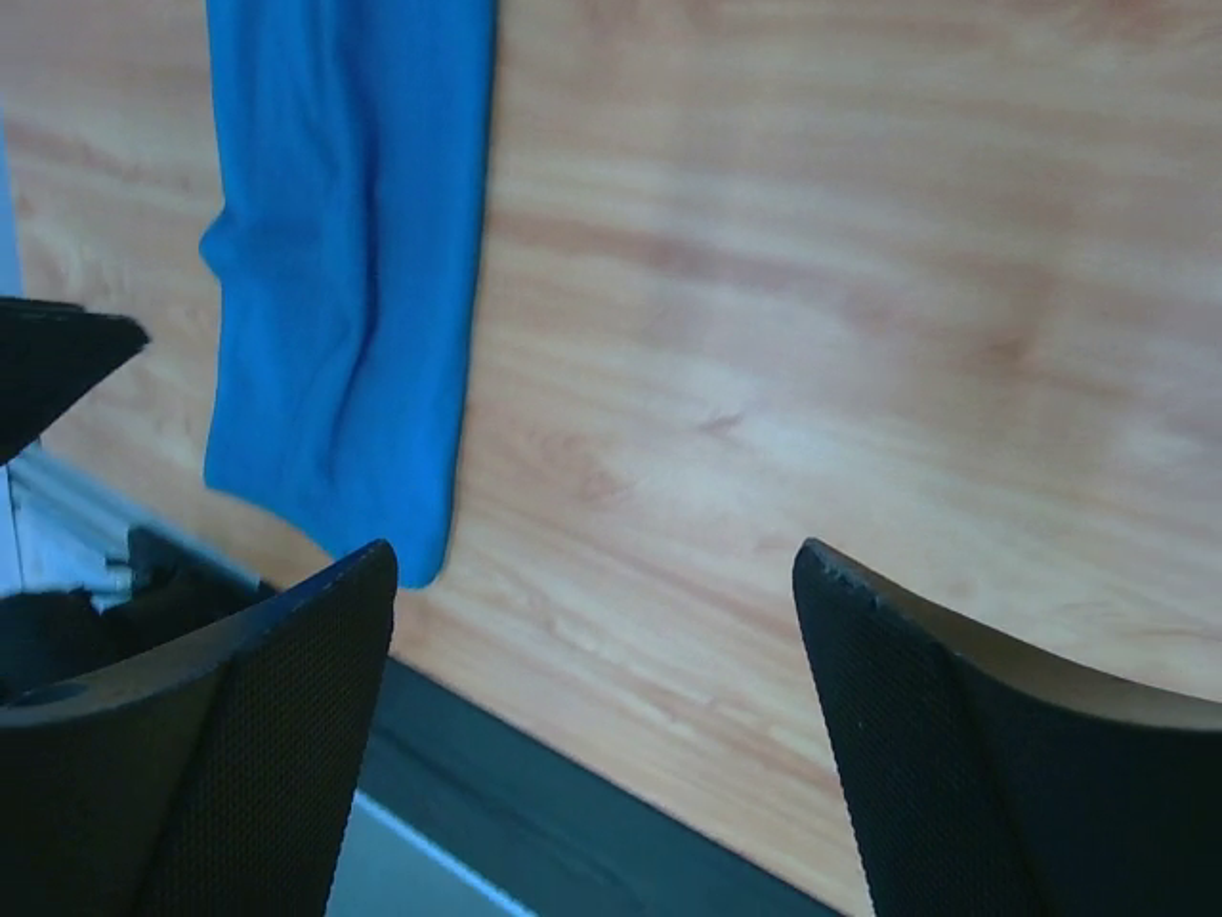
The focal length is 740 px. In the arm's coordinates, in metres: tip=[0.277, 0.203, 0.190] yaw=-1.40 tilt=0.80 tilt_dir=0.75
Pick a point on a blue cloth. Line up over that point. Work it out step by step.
Blue cloth: at (340, 247)
Spot straight below the gripper: (808, 427)
Offset right in the picture ~ -0.233 m
Offset up in the picture ~ 0.075 m
Picture right, in the arm's axes = (cos(yaw), sin(yaw)) = (cos(-1.40), sin(-1.40)) = (0.170, -0.985)
Picture up, in the arm's axes = (-sin(yaw), cos(yaw)) = (0.985, 0.170)
Move = offset right * picture right + offset up * picture up = -0.233 * (0.170, -0.985) + 0.075 * (0.985, 0.170) = (0.034, 0.242) m
New position = tip + move = (0.277, 0.203) + (0.034, 0.242) = (0.311, 0.445) m
Distance to move = sqrt(0.034**2 + 0.242**2) = 0.244 m
Lined up before moving (within 0.02 m)? 0.244 >= 0.02, so no
